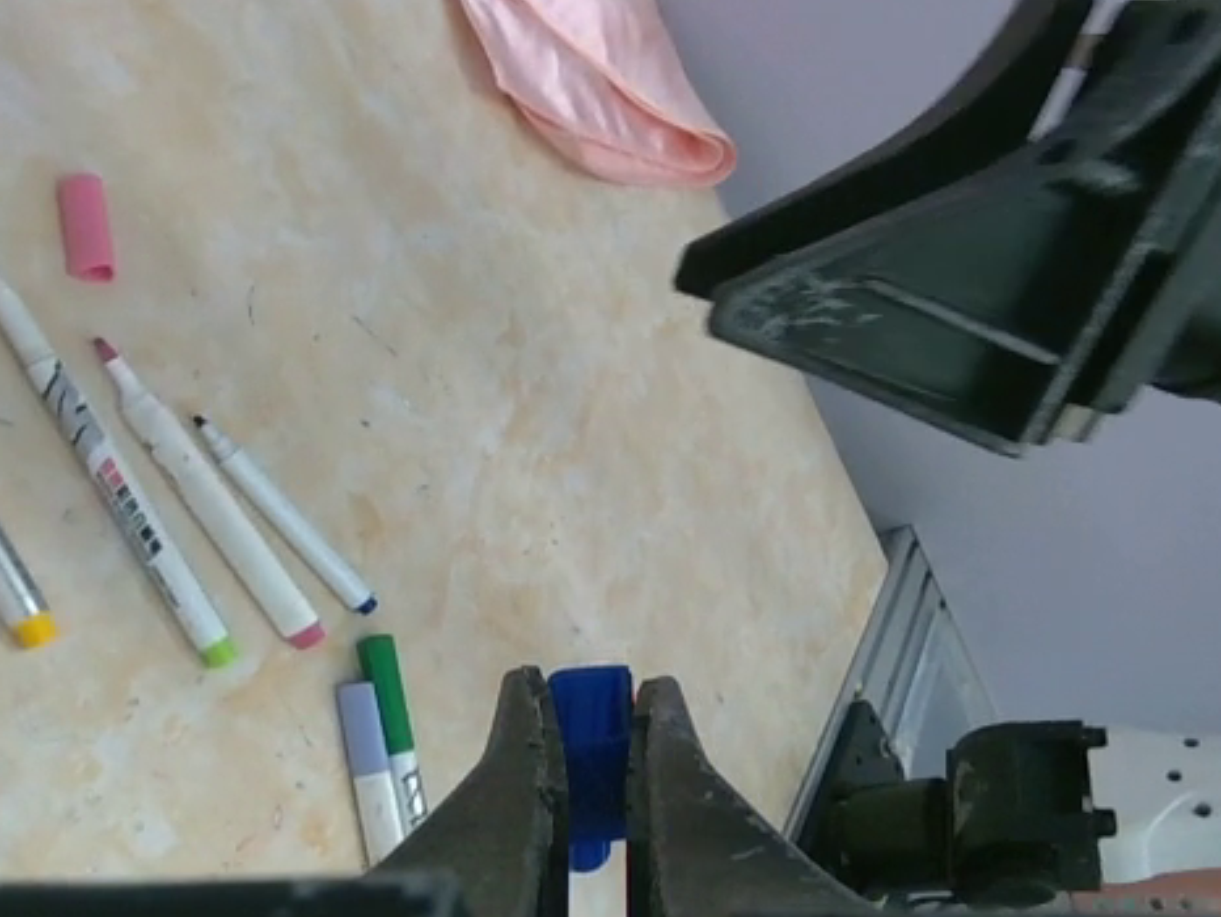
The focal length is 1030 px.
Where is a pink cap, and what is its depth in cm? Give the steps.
Pixel: (85, 226)
Edges: (78, 173), (93, 282)
Apparent size = √((93 - 78)² + (282 - 173)²) = 110 px
Actual size ≈ 3.3 cm
Distance from the camera = focal length × actual size / apparent size = 1030 × 3.3 / 110 = 30.9 cm
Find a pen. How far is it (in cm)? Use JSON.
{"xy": [137, 522], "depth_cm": 29.4}
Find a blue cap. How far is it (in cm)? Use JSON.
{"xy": [593, 698], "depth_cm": 13.0}
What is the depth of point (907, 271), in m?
0.229
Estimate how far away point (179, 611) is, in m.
0.301
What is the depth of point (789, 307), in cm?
23.2
